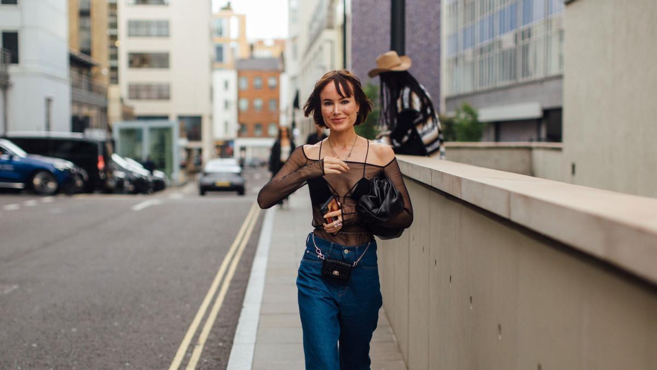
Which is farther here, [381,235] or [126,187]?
[126,187]

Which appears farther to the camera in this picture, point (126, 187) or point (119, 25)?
point (119, 25)

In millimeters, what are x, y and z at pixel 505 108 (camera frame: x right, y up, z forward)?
(9272, 4025, 40875)

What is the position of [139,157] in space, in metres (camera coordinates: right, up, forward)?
(-10.07, 1.49, 41.56)

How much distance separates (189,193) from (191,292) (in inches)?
1268

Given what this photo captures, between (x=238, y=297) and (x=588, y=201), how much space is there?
6692 mm

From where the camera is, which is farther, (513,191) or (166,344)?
(166,344)

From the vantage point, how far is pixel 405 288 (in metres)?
5.31

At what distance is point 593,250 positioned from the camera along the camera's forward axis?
164 centimetres

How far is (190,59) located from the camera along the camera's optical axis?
7181 cm

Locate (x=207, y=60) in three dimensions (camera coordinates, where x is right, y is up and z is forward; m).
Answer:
(-11.29, 11.68, 72.81)

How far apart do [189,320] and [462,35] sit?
1745 inches

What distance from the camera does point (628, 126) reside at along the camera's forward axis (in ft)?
48.9

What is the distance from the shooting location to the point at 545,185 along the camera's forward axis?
256 cm

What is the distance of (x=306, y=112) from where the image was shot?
374 centimetres

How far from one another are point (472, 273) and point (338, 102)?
1036mm

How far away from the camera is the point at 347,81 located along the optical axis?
12.0ft

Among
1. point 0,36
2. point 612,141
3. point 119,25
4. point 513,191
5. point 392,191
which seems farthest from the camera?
point 119,25

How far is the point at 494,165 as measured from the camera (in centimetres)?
2475

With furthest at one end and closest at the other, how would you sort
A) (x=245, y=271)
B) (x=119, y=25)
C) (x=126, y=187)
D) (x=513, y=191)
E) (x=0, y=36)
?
1. (x=119, y=25)
2. (x=0, y=36)
3. (x=126, y=187)
4. (x=245, y=271)
5. (x=513, y=191)

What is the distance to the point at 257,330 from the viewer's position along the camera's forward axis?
6.33 m

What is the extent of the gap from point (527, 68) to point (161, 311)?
111ft

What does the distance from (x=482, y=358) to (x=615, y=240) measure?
154 cm
